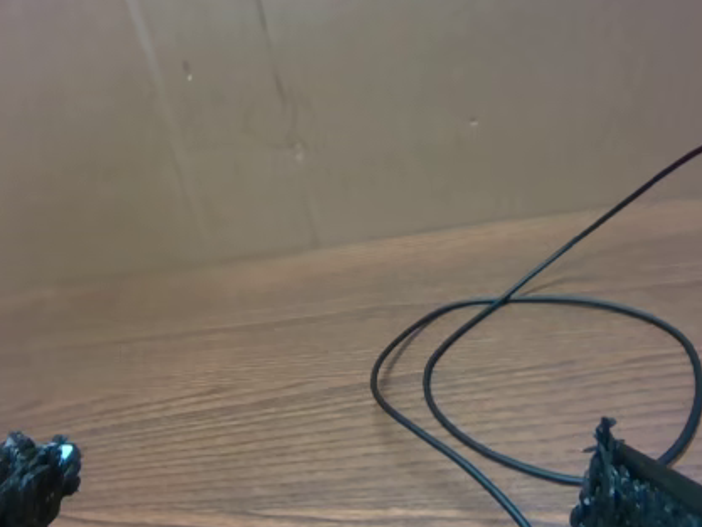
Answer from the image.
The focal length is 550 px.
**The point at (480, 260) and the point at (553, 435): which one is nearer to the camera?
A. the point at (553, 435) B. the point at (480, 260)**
A

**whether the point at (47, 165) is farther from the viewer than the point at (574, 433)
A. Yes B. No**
A

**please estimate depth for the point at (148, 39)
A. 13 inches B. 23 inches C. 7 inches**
B

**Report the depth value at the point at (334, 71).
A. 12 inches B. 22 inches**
B

